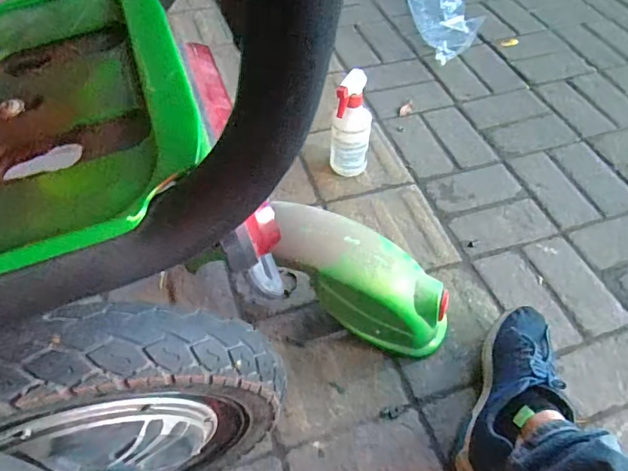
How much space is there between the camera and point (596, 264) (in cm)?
84.0

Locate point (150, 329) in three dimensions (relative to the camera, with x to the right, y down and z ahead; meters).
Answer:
(-0.109, 0.063, 0.318)

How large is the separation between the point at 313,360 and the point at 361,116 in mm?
424

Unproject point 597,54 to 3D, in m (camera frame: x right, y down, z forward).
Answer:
(0.727, -0.464, 1.223)

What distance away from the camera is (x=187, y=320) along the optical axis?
343 millimetres

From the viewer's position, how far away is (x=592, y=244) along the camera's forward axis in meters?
0.865

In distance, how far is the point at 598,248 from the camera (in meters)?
0.860

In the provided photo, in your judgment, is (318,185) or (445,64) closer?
(318,185)

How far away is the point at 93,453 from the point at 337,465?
349mm

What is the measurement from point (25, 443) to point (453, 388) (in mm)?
546

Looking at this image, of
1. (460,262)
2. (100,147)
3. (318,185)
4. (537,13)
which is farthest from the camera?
(537,13)

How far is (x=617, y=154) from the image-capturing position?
39.81 inches

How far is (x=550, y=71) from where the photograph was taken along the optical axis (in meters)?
1.189

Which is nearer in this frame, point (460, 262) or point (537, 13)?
point (460, 262)

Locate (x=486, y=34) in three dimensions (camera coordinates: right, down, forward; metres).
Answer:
(0.453, -0.528, 1.255)

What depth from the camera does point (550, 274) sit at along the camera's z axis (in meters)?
0.825

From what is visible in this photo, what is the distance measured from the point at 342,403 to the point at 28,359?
0.470 metres

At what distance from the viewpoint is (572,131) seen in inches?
42.06

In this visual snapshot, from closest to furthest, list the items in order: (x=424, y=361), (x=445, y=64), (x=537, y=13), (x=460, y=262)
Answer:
(x=424, y=361)
(x=460, y=262)
(x=445, y=64)
(x=537, y=13)

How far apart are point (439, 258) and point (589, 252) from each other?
276 millimetres

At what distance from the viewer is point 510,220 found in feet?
2.950

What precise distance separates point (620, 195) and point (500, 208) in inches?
9.80

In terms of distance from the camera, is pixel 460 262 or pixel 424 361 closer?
pixel 424 361
